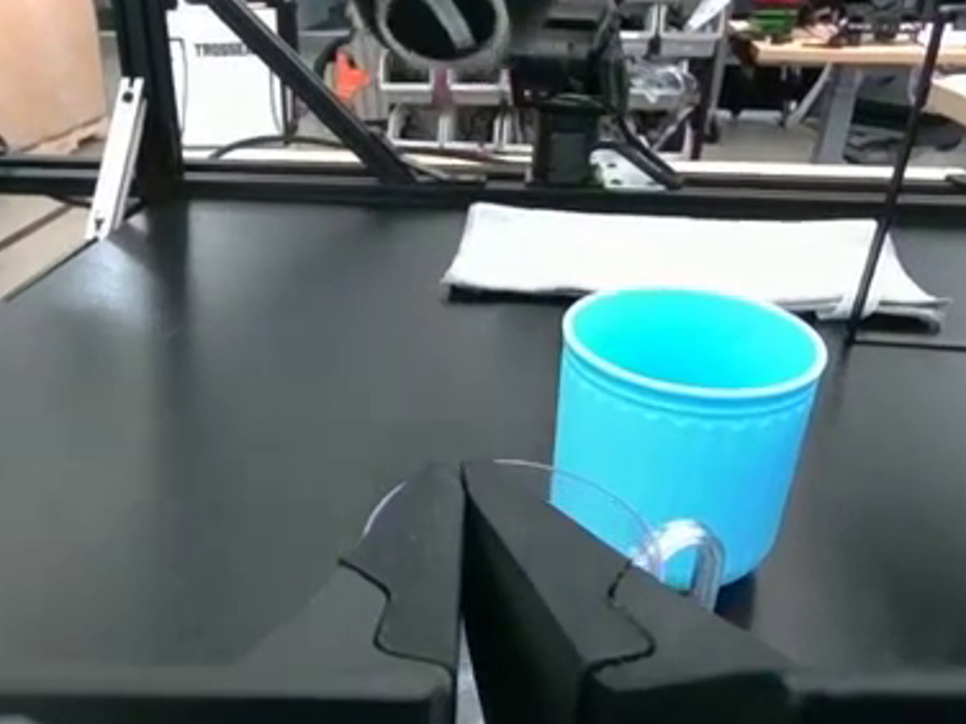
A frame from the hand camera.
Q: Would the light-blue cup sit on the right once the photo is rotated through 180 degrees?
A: no
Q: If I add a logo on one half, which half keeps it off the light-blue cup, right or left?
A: left
